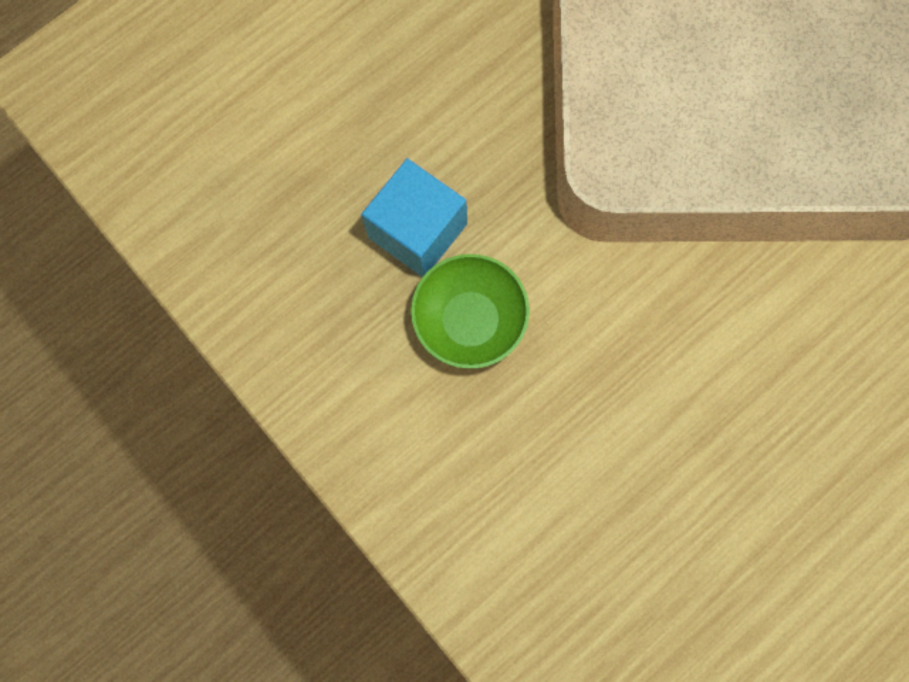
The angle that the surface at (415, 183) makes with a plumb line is 90°.
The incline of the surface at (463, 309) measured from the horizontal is 0°.
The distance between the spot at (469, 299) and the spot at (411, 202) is 8.3 cm.
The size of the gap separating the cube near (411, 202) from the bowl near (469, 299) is 0.5 cm.
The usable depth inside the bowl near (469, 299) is 2.4 cm.
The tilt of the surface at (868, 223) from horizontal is 90°.
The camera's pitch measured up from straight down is 13°.
